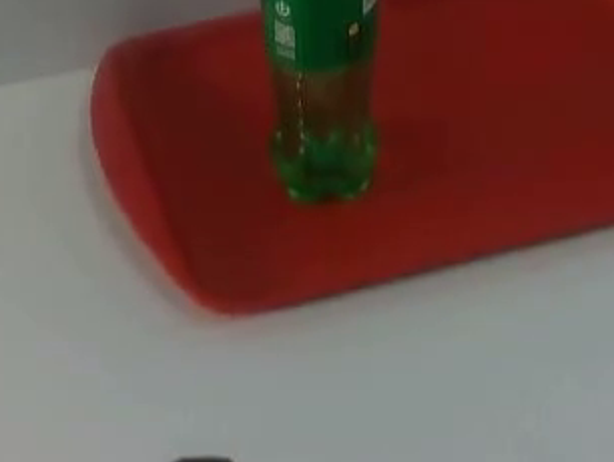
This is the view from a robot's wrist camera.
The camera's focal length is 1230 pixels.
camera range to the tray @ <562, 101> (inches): 29.1
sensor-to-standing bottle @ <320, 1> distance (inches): 22.9
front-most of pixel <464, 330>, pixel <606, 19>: pixel <464, 330>
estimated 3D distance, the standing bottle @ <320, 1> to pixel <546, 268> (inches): 7.2
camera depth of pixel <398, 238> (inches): 25.7
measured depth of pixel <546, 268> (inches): 25.1
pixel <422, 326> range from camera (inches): 24.0
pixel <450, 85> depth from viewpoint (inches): 29.7
